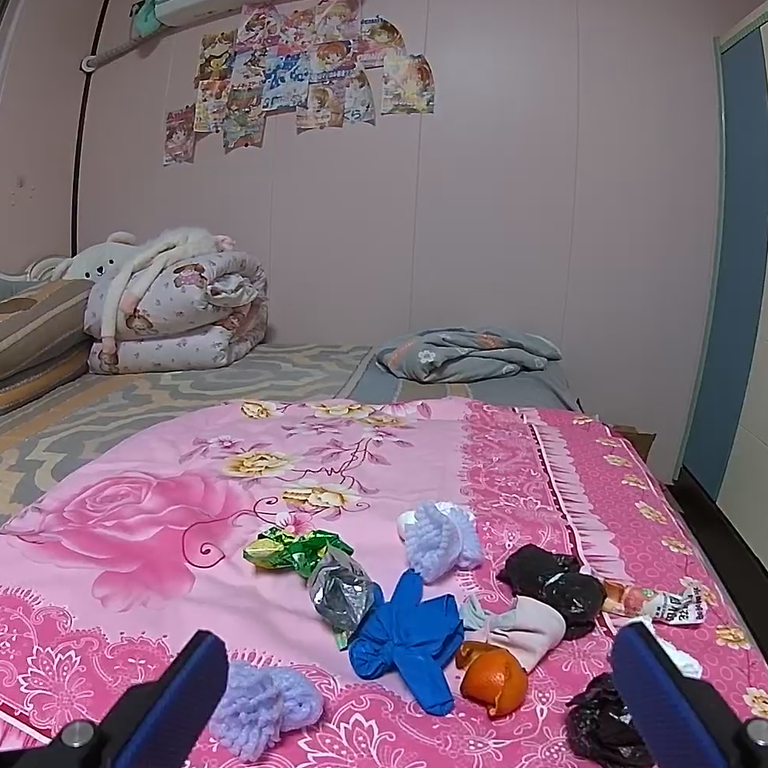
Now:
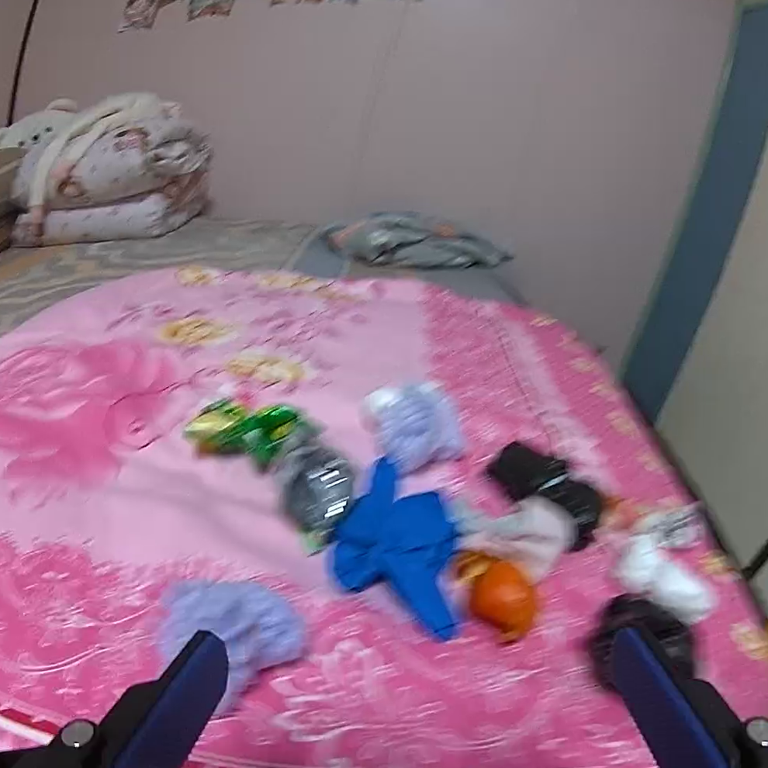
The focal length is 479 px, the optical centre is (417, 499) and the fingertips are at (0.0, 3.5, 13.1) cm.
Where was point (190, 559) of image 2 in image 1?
[245, 652]
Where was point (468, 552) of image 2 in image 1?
[471, 644]
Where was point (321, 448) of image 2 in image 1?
[349, 565]
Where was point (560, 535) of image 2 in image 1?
[547, 626]
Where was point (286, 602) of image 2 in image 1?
[313, 684]
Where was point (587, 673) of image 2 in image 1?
[565, 742]
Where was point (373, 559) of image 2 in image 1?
[386, 652]
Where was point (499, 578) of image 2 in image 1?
[487, 664]
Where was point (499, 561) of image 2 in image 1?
[494, 650]
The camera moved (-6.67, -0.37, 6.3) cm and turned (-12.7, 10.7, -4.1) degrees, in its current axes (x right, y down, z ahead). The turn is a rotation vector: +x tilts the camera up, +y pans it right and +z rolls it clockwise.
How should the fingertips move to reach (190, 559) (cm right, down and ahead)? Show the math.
Same point in image 1: (245, 652)
Lens distortion: large, but it has little effect on this depth
With the camera's turn undone = (245, 652) rotated by (12.7, -10.7, 4.1) degrees = (138, 533)
Shift in x = 138 - 190 = -52 px
Pixels from centre = 138 - 417 = -279 px
Depth = (focal length * move right - pixels from centre * move ahead) / shift = (479 * (-6.67) - (-279) * 6.3) / (-52) = (-3194.93 - (-1757.7)) / (-52) = -1437.23 / (-52) = 27.6 cm
Right of the camera: about -14.4 cm
Down from the camera: about 3.8 cm
Offset = (right, down, depth) - fingertips = (-14.4, 3.8, 27.6) - (0.0, 3.5, 13.1) = (-14.4, 0.3, 14.5) cm
Between the fingers? no
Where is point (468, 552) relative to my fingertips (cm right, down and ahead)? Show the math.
Same point in image 1: (471, 644)
Lens distortion: small
With the camera's turn undone = (471, 644) rotated by (12.7, -10.7, 4.1) degrees = (374, 533)
Shift in x = 374 - 468 = -94 px
Pixels from centre = 374 - 417 = -43 px
Depth = (focal length * move right - pixels from centre * move ahead) / shift = (479 * (-6.67) - (-43) * 6.3) / (-94) = (-3194.93 - (-270.9)) / (-94) = -2924.03 / (-94) = 31.1 cm
Right of the camera = (x - centre x) * depth / focal length = (468 - 417) * 31.1 / 479 = 3.3 cm
Down from the camera = (y - centre y) * depth / focal length = (552 - 499) * 31.1 / 479 = 3.4 cm
Offset = (right, down, depth) - fingertips = (3.3, 3.4, 31.1) - (0.0, 3.5, 13.1) = (3.3, -0.1, 18.0) cm
Between the fingers? no
